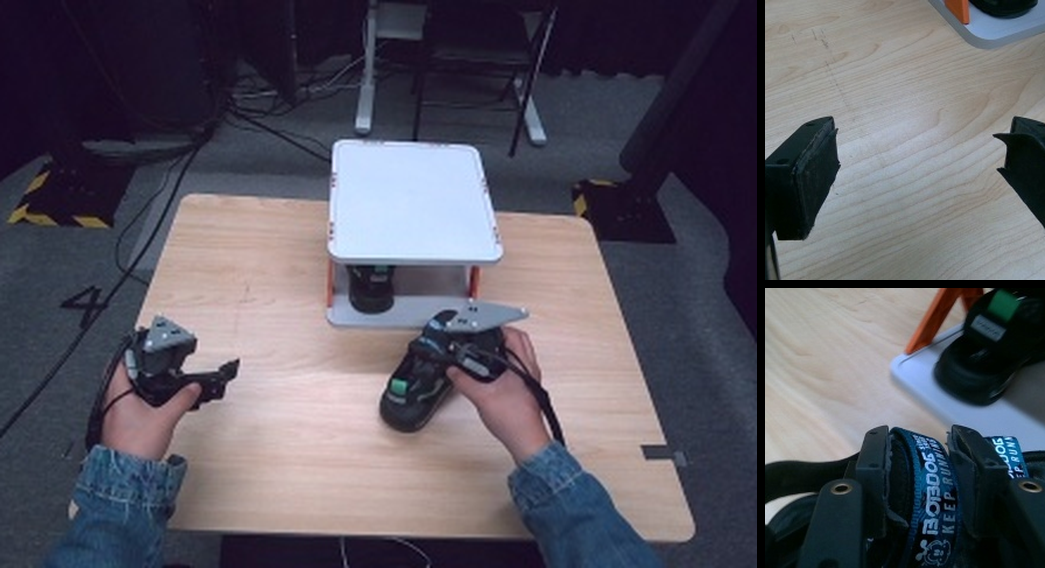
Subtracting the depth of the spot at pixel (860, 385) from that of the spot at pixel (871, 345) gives 4 cm.
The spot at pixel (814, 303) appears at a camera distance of 35 cm.
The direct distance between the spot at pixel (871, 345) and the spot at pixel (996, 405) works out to 16 cm.
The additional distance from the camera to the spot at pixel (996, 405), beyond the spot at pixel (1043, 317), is 4 cm.
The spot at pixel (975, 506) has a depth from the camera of 8 cm.
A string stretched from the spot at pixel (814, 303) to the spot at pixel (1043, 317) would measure 29 cm.
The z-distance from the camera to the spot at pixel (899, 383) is 26 cm.
